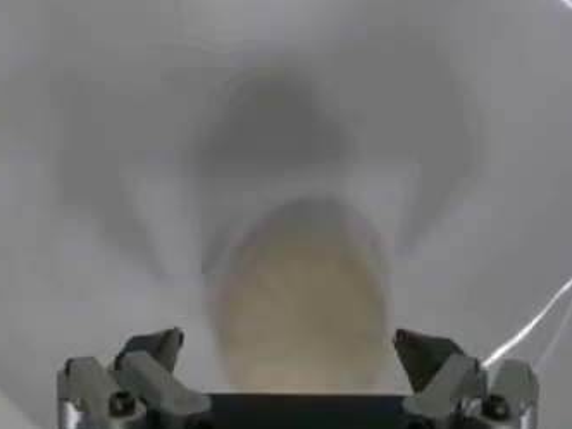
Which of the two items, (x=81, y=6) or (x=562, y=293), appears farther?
(x=562, y=293)

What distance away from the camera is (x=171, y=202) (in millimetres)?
258

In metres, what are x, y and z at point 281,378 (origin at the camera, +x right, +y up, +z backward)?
(-0.002, -0.079, -0.276)

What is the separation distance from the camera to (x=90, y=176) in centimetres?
25.0

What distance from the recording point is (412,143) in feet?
0.908

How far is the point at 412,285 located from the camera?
0.280 metres

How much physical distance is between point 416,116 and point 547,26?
0.255 feet

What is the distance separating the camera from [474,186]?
283 mm

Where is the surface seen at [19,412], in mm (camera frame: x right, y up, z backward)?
(-120, -89, -249)

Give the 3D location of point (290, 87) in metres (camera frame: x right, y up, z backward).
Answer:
(0.002, 0.060, -0.265)

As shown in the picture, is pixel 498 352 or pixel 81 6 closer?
pixel 81 6

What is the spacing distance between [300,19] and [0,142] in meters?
0.146

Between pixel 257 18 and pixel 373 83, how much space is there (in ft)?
0.206

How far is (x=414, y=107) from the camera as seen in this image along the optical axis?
276mm

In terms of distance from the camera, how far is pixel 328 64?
26.8 cm

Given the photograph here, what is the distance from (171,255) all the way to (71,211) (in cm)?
4.9

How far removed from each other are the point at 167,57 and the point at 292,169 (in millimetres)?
77

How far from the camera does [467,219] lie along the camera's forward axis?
0.283 metres

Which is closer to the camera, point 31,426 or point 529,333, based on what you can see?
point 31,426

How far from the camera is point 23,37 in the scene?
236 millimetres

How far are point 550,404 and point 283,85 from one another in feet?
0.700
